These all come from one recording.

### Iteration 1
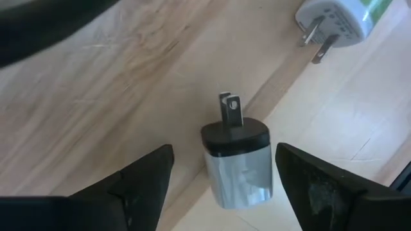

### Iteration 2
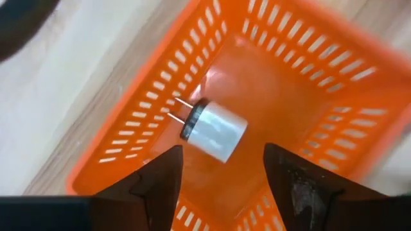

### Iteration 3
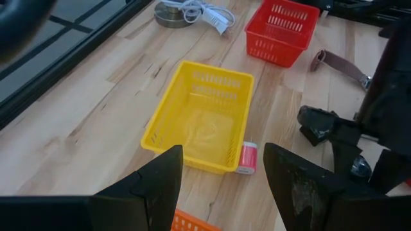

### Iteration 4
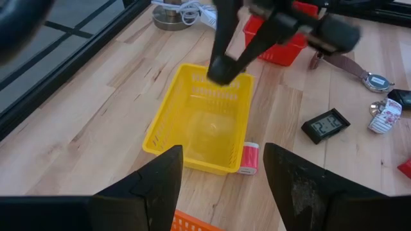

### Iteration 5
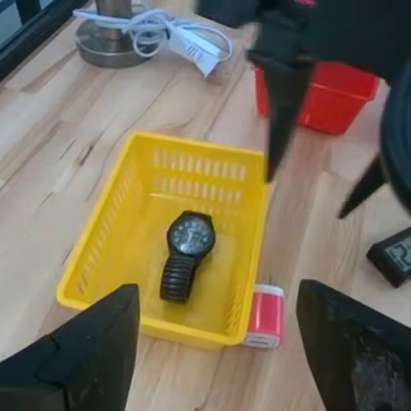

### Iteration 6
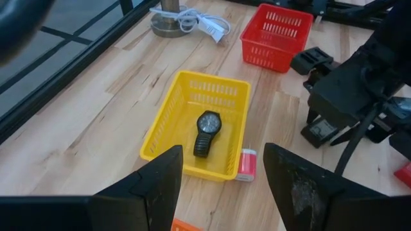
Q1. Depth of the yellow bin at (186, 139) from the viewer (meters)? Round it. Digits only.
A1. 0.31

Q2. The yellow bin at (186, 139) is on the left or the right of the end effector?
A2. left

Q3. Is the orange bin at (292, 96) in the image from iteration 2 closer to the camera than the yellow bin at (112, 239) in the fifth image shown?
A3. yes

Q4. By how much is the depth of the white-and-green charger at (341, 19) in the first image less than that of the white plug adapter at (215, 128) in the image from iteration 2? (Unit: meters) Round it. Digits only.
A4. 0.03

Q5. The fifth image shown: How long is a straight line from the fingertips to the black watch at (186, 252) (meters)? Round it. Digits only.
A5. 0.19

